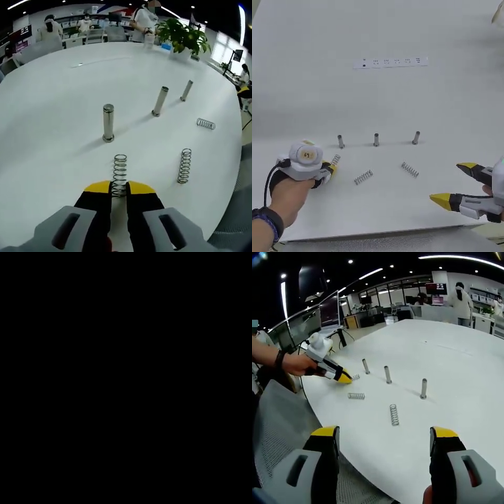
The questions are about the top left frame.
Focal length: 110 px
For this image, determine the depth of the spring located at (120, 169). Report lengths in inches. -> Roughly 5.1 in
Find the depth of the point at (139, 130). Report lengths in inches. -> Roughly 6.8 in
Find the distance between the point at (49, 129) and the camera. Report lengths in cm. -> Roughly 15.4 cm
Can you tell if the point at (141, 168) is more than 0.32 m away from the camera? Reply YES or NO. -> NO
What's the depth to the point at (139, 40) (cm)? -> Roughly 120.8 cm
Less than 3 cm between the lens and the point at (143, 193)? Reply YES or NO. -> NO
